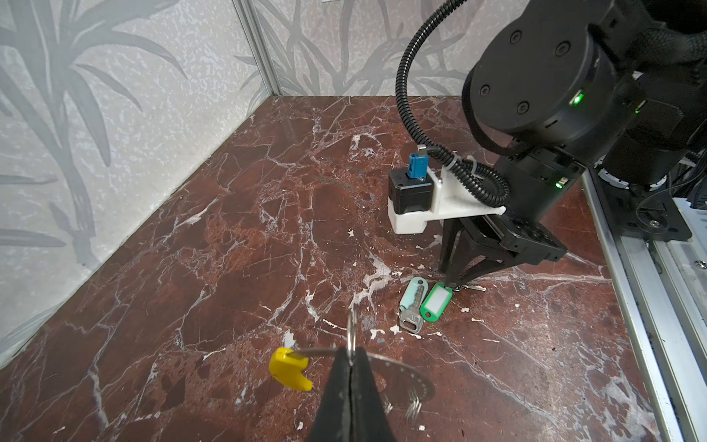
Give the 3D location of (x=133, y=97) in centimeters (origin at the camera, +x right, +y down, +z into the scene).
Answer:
(-40.7, -21.2, 46.1)

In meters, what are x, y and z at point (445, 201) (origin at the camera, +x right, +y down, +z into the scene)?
(0.077, -0.015, 0.207)

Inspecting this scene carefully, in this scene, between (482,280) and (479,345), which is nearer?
(479,345)

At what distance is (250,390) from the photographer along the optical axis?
26.5 cm

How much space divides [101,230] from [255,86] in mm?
503

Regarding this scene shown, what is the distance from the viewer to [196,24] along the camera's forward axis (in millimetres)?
548

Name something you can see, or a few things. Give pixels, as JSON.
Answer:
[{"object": "yellow segment", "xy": [288, 367]}, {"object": "keyring", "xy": [401, 371]}]

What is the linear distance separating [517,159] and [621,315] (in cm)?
20.2

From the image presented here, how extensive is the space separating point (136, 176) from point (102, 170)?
0.050 m

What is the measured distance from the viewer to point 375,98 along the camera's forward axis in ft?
2.039

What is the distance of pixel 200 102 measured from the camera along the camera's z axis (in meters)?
0.582

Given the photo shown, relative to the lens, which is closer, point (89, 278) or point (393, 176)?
point (393, 176)

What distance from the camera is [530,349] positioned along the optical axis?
247 mm

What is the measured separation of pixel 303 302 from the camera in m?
0.316

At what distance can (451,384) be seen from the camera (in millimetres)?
240

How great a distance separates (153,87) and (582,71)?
64.9 centimetres

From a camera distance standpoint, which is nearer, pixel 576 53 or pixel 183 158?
pixel 576 53

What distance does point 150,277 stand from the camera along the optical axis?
1.250 feet
